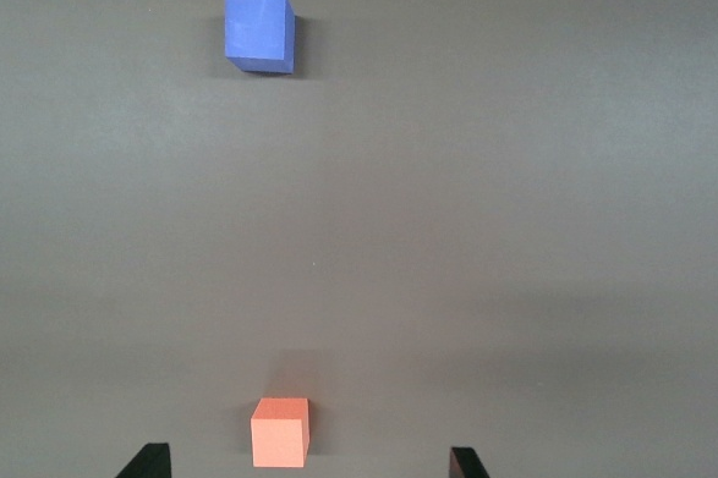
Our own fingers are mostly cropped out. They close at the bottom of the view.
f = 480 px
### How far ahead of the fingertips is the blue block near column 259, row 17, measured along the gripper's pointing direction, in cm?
33.1

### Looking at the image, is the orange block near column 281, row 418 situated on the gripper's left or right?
left

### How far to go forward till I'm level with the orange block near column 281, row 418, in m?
0.382

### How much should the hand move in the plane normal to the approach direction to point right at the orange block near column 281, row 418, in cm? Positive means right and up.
-6.1, -14.6

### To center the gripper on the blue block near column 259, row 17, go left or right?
left

